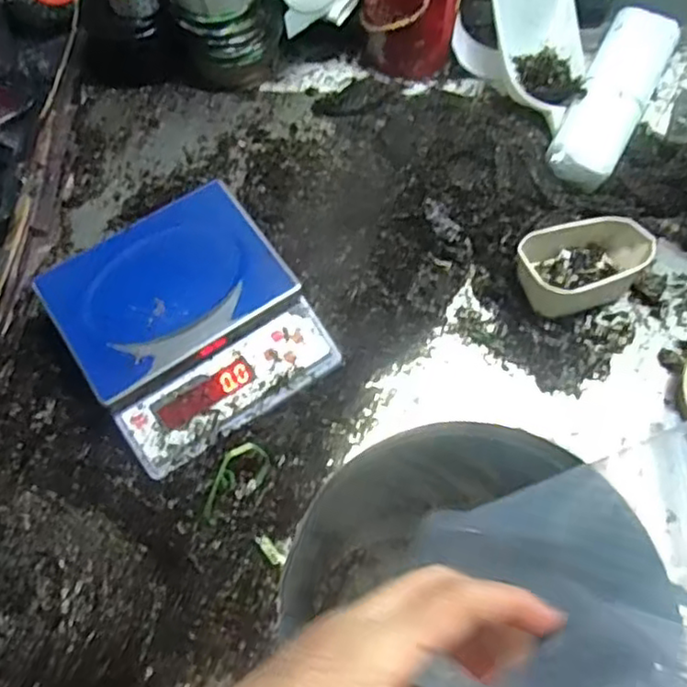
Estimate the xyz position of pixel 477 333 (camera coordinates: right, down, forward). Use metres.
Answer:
(0.183, -0.013, 0.913)

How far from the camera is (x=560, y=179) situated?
975mm

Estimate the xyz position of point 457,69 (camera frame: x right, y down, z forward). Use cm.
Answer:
(18.5, -44.5, 108.1)

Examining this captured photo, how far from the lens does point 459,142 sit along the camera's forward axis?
100.1cm

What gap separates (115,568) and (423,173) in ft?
2.208

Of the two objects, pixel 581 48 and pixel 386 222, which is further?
pixel 581 48

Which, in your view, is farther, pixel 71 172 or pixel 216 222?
pixel 71 172

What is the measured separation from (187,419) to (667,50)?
0.947 meters

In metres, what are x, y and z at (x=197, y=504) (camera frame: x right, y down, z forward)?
(-0.172, 0.191, 0.788)

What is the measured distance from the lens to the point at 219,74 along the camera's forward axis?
1040 millimetres

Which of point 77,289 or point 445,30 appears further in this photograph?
point 445,30

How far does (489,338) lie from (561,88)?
1.388 ft

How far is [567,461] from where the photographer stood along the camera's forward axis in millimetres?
405

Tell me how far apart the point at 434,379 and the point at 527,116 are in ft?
1.447

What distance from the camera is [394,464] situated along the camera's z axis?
41.6cm

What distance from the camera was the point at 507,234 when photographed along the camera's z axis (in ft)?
3.172

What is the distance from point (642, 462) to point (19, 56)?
1.498 metres

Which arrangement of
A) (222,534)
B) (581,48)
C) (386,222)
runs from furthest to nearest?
1. (581,48)
2. (386,222)
3. (222,534)

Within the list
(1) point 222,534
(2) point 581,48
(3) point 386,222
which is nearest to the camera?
(1) point 222,534

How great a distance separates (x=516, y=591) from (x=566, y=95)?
933 mm

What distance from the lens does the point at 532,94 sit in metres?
1.023

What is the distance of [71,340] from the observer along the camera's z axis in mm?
795

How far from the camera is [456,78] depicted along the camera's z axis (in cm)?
108.3
